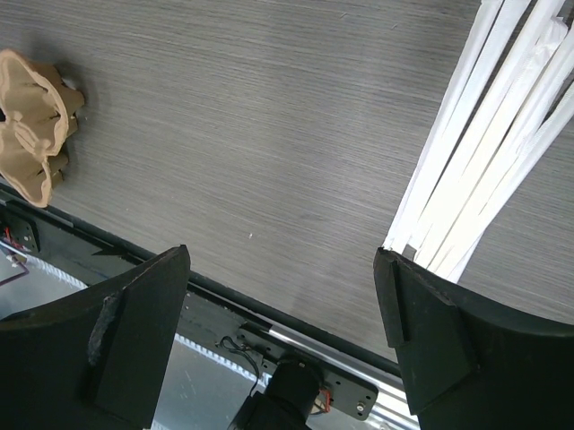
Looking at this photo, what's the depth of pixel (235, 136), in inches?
13.9
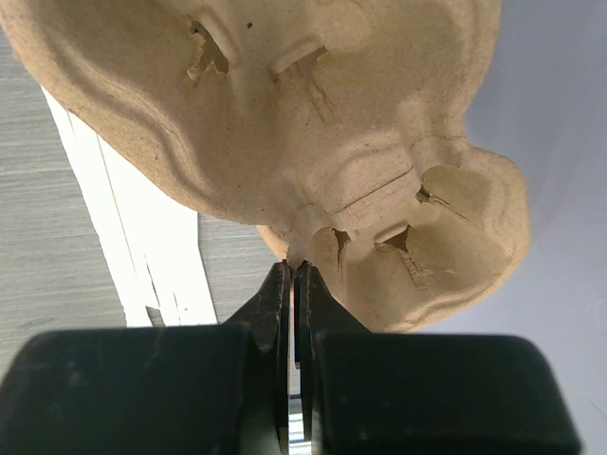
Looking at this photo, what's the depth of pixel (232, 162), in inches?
4.6
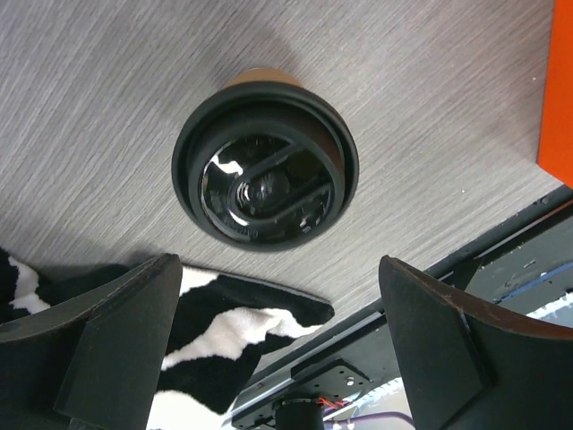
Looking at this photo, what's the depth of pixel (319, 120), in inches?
6.0
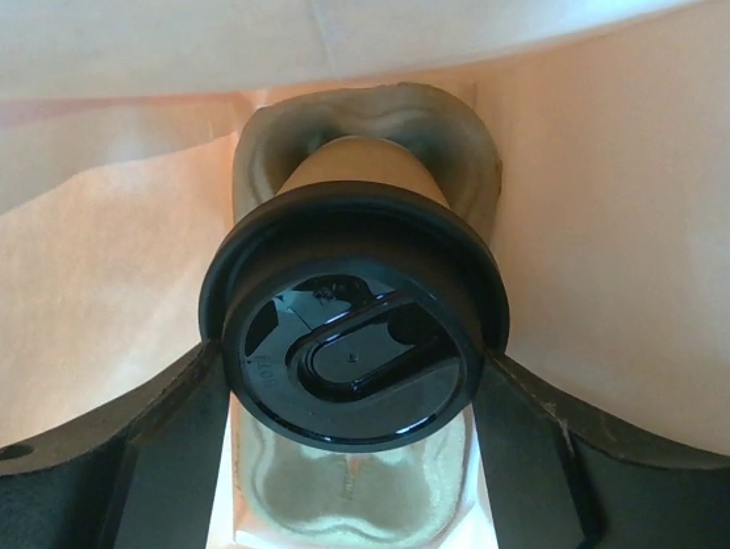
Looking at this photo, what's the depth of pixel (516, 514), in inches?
4.1
